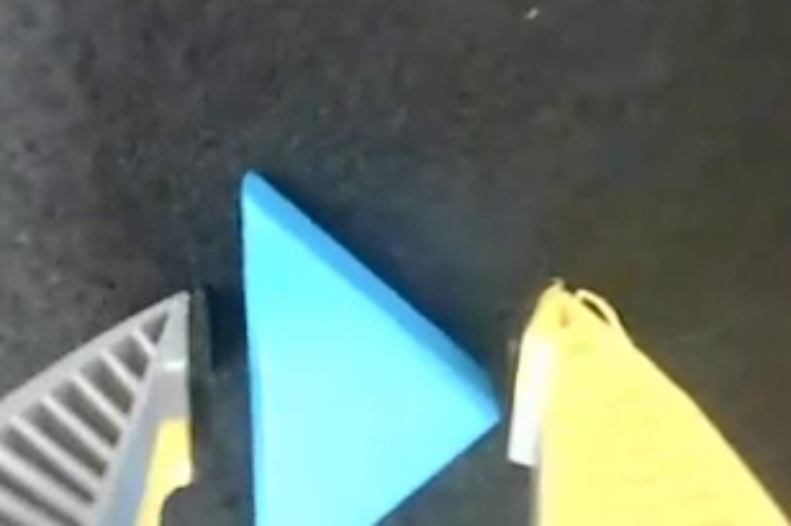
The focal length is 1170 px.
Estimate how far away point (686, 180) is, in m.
0.076
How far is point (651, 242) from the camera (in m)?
0.078
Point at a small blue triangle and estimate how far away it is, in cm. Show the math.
Location: (365, 391)
Edge pixels: (251, 391), (487, 381)
Apparent size = √((487 - 251)² + (391 - 381)²) = 236 px
True size ≈ 1.6 cm
Distance = focal length × true size / apparent size = 1170 × 1.6 / 236 = 7.9 cm
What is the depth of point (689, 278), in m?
0.079
